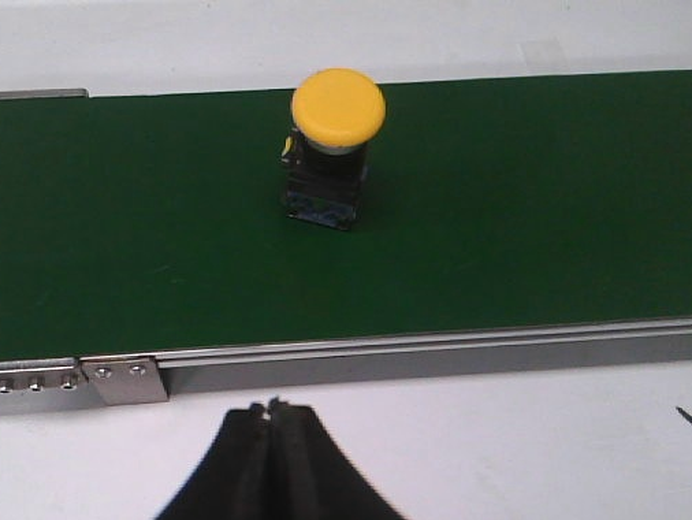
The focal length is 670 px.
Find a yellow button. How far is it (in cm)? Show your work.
Position in the image: (338, 106)
Edge pixels: (291, 108), (384, 108)
Size in the image = 384 - 291 = 93 px
True size ≈ 3.8 cm
Distance from the camera = focal length * true size / size in the image = 670 * 3.8 / 93 = 27.4 cm
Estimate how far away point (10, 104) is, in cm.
36.2
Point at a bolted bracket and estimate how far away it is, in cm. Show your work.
Position in the image: (122, 379)
Edge pixels: (89, 380), (162, 380)
Size in the image = 162 - 89 = 73 px
True size ≈ 3.5 cm
Distance from the camera = focal length * true size / size in the image = 670 * 3.5 / 73 = 32.1 cm
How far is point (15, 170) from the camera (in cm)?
34.6
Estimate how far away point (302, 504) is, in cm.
8.4
